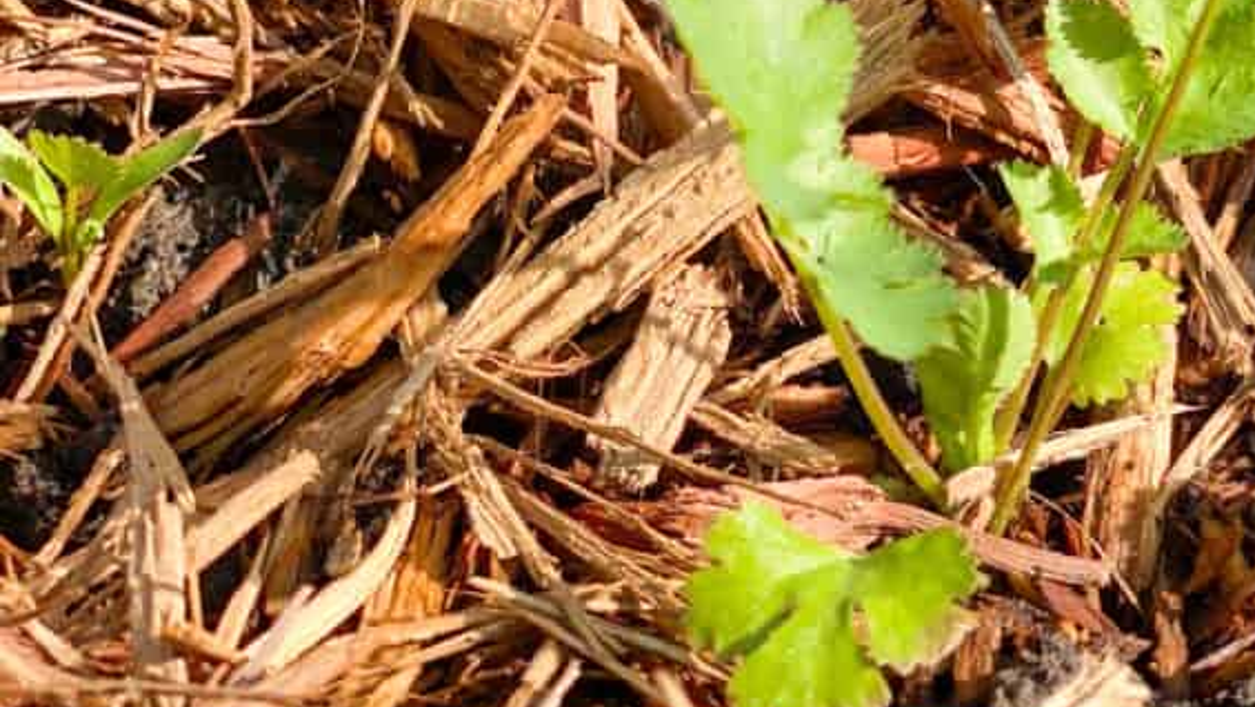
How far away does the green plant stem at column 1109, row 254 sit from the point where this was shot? 36.1 cm or so.
